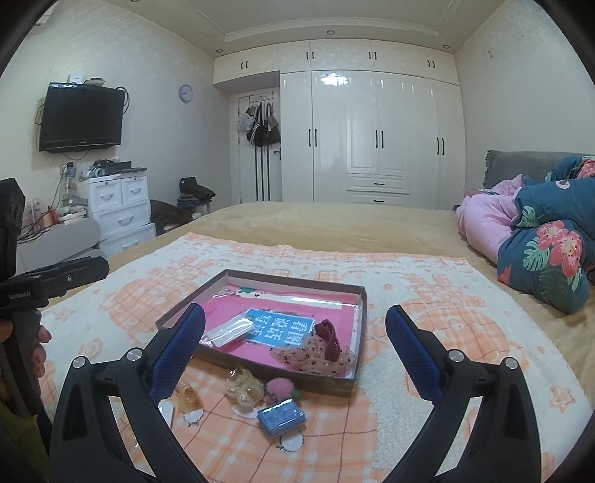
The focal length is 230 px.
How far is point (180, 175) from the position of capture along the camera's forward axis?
2.30 meters

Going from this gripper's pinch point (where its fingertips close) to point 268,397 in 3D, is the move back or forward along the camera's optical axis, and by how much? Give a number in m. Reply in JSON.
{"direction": "forward", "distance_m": 0.087}

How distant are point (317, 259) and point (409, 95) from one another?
2690mm

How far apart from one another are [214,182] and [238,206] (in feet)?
5.50

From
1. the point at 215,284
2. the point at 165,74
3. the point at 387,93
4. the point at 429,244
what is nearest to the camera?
the point at 215,284

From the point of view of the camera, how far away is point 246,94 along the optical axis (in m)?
2.96

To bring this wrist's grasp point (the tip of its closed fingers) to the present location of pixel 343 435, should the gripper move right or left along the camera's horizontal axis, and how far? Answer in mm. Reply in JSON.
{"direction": "right", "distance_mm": 48}

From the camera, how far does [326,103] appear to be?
7.692 feet

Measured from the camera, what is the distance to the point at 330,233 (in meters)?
0.92

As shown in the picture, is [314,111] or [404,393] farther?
[314,111]

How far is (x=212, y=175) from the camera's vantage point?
9.600 feet

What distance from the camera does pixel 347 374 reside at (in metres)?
0.23

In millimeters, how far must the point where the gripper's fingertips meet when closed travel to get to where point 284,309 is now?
294

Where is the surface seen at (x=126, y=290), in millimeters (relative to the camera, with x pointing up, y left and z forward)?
(-110, 405, 430)

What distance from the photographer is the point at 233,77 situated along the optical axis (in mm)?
2410

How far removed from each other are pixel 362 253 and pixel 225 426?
24.06 inches

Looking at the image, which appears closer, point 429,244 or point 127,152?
point 429,244

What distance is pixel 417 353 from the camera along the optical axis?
0.07 meters

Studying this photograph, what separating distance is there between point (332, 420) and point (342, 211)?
1290 millimetres

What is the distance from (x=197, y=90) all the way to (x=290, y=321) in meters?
3.08

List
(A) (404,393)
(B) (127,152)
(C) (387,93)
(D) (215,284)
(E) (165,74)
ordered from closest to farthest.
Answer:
(A) (404,393) < (D) (215,284) < (B) (127,152) < (E) (165,74) < (C) (387,93)

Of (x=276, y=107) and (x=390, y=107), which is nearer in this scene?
(x=390, y=107)

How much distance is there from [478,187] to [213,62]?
3.82m

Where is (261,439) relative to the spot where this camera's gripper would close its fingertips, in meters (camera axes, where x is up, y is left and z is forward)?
(-0.163, 0.036, 0.039)

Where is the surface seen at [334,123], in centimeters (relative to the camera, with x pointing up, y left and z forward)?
(143.5, -46.1, 241.0)

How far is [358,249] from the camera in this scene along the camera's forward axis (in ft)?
2.39

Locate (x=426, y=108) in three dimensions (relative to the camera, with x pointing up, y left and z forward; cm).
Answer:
(164.5, -158.4, 206.1)
